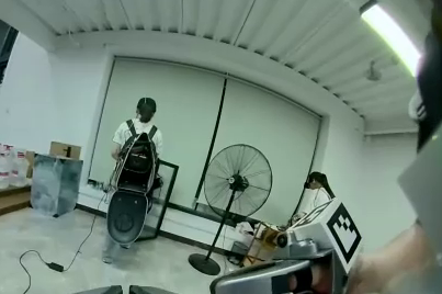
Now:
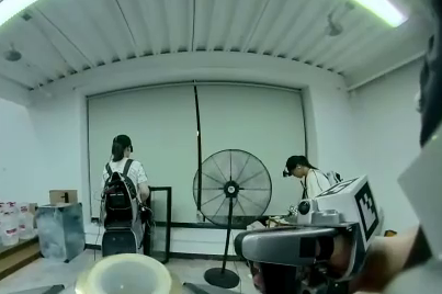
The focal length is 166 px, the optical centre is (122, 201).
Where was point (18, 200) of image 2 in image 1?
[15, 145]
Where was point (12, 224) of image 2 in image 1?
[6, 167]
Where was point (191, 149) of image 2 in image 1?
[206, 136]
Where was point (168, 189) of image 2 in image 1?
[175, 167]
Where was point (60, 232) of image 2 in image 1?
[56, 184]
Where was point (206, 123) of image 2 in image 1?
[227, 116]
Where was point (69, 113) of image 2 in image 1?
[93, 68]
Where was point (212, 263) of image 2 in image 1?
[197, 250]
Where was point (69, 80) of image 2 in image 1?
[102, 35]
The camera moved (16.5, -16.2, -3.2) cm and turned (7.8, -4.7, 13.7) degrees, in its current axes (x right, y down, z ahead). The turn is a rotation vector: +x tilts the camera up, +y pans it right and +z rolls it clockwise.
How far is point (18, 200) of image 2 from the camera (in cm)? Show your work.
Same point in image 1: (15, 145)
Lens distortion: too large to triangulate
Depth by eye ~ 318.2 cm
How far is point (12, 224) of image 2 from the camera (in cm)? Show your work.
Same point in image 1: (6, 167)
Lens distortion: too large to triangulate
Depth by eye ~ 241.1 cm
